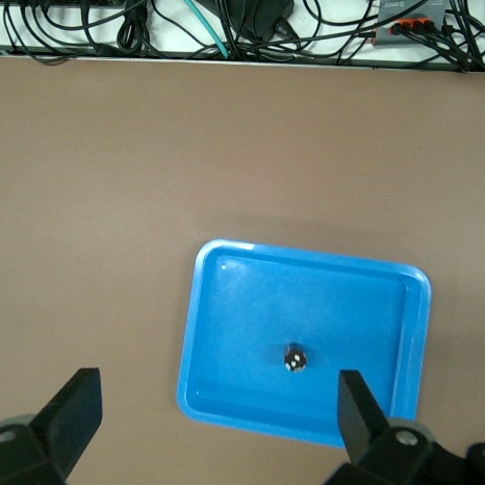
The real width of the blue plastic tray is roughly 334mm.
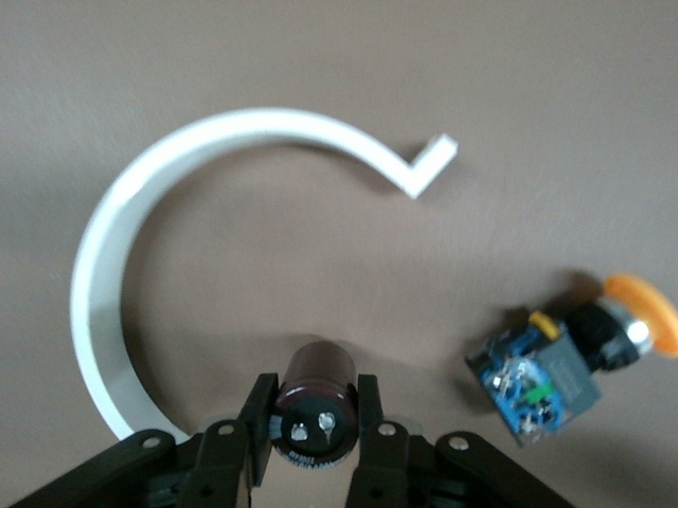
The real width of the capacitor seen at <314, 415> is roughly 27mm.
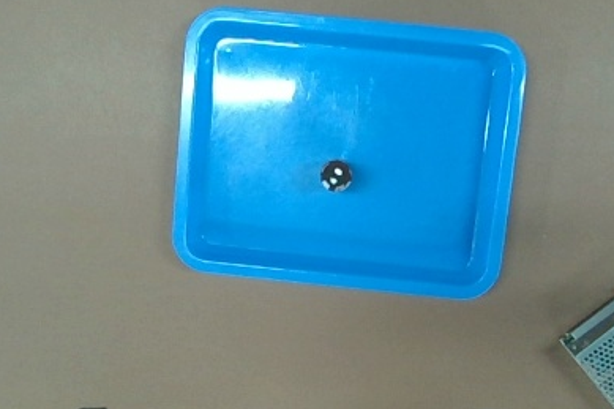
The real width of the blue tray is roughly 333mm.
